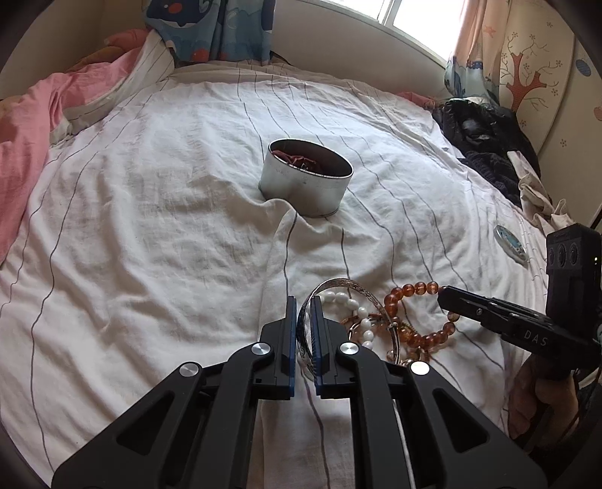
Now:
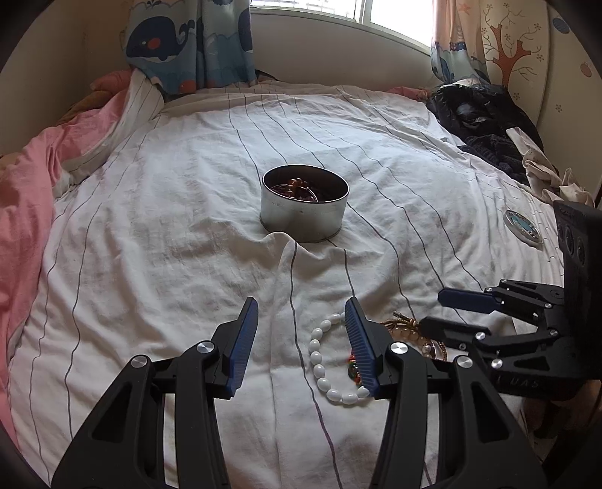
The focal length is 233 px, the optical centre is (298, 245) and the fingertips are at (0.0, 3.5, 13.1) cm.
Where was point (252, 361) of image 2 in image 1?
[238, 328]
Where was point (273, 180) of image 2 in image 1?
[279, 150]
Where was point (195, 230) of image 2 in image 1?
[193, 186]
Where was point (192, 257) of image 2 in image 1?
[186, 213]
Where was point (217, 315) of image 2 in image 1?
[206, 274]
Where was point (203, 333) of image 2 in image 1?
[189, 291]
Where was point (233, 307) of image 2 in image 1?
[223, 268]
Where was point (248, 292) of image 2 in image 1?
[241, 254]
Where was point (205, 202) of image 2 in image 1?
[207, 160]
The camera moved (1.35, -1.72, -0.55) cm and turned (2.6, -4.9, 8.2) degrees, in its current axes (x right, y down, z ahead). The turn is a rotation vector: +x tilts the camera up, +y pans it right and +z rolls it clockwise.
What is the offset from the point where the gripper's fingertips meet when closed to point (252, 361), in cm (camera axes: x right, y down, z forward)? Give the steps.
In image 1: (238, 328)
Lens distortion: too large to triangulate
Estimated depth: about 14.1 cm
Right of the camera: about -3.2 cm
Down from the camera: about 7.8 cm
From the fingertips = (right, down, depth) - fingertips = (-3.2, 7.8, 14.1) - (0.0, 3.5, 13.1) = (-3.2, 4.3, 1.0) cm
Would the fingertips close on that exact spot? no
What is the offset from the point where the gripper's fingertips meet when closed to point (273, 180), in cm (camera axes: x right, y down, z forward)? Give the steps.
In image 1: (279, 150)
Lens distortion: too large to triangulate
Estimated depth: about 26.5 cm
Right of the camera: about -3.0 cm
Down from the camera: about -7.6 cm
From the fingertips = (right, down, depth) - fingertips = (-3.0, -7.6, 26.5) - (0.0, 3.5, 13.1) = (-3.0, -11.1, 13.4) cm
Would the fingertips close on that exact spot? no
